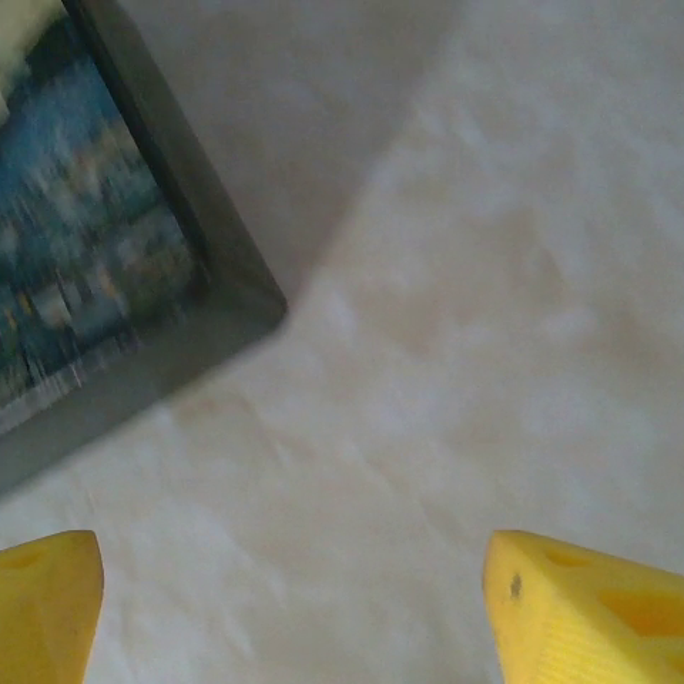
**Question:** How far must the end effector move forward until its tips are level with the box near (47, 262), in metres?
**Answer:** It's 0.076m.

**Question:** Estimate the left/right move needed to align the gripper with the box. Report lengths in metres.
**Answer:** Around 0.065m to the left.

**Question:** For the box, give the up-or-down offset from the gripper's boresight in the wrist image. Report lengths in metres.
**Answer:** Should be 0.028m up.

